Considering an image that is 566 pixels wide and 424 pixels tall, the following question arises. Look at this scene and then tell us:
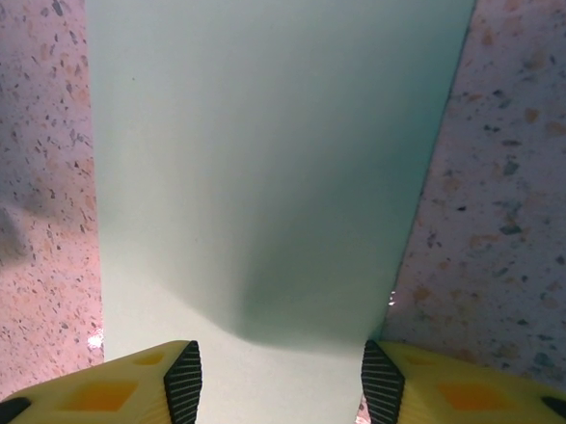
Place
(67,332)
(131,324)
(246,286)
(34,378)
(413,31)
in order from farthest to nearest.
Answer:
1. (34,378)
2. (67,332)
3. (131,324)
4. (246,286)
5. (413,31)

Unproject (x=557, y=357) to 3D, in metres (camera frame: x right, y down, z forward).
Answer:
(0.054, 0.028, 0.074)

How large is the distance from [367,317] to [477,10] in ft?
0.216

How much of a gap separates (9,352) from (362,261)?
197 mm

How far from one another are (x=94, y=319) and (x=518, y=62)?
153mm

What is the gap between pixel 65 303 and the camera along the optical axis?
0.150m

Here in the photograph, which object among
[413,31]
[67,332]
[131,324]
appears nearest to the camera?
[413,31]

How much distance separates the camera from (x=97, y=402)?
0.221ft

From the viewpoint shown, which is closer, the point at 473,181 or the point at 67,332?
the point at 473,181

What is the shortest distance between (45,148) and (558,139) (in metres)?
0.143

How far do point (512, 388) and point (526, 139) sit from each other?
0.143 ft

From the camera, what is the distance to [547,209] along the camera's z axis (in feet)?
0.222

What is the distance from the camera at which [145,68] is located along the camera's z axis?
9.9cm

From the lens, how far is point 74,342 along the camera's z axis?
15.5 cm

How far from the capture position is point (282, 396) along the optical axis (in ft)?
0.358

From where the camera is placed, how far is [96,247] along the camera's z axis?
13.0cm

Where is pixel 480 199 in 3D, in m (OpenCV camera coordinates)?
(0.038, -0.002, 0.072)

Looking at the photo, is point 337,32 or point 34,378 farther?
point 34,378

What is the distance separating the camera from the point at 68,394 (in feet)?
0.210

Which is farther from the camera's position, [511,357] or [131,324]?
[131,324]

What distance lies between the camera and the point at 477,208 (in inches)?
2.86

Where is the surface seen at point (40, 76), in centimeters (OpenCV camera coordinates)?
(-7.7, -4.3, 11.9)

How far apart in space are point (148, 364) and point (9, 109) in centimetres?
11.1
